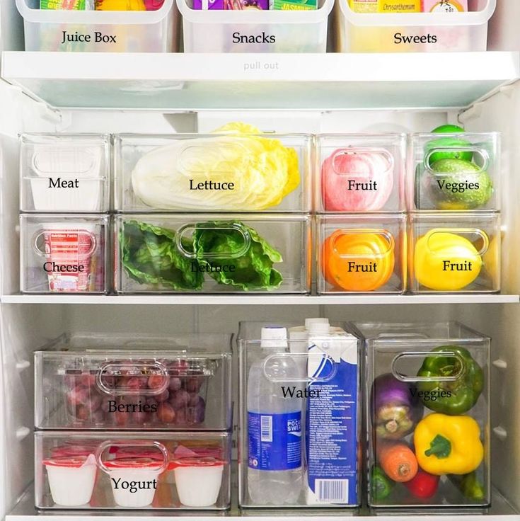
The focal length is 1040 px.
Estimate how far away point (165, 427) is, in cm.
123.3
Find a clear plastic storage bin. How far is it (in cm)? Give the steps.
Location: (214, 173)
Edges: (116, 173), (310, 173)
Size in pixels = 310 - 116 = 194 px
Physical size ≈ 23.0 cm
Depth = focal length × physical size / size in pixels = 1040 × 23.0 / 194 = 123.3 cm
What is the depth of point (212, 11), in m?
1.221
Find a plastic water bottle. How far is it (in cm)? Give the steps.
Location: (274, 425)
Edges: (273, 327), (274, 504)
Size in pixels = √((274 - 273)² + (504 - 327)²) = 177 px
Physical size ≈ 20.7 cm
Depth = focal length × physical size / size in pixels = 1040 × 20.7 / 177 = 121.6 cm
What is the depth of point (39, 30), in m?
1.230
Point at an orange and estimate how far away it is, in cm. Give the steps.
Location: (358, 259)
Edges: (322, 264), (393, 255)
Size in pixels = √((393 - 322)² + (264 - 255)²) = 72 px
Physical size ≈ 8.5 cm
Depth = focal length × physical size / size in pixels = 1040 × 8.5 / 72 = 122.8 cm
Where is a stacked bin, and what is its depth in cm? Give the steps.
Location: (134, 423)
Edges: (36, 433), (231, 413)
Size in pixels = √((231 - 36)² + (433 - 413)²) = 196 px
Physical size ≈ 23.3 cm
Depth = focal length × physical size / size in pixels = 1040 × 23.3 / 196 = 123.6 cm
